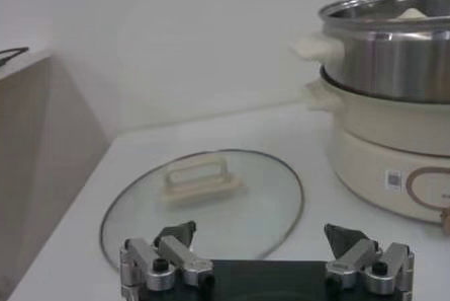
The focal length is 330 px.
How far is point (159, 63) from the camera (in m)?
0.68
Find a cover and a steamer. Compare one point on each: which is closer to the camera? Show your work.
Cover: pixel (203, 203), depth ≈ 46.6 cm
Steamer: pixel (449, 111), depth ≈ 29.2 cm
Comparison: 29.2 < 46.6
Closer to the camera: steamer
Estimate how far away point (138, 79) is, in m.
0.70
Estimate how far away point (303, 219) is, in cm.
40.8
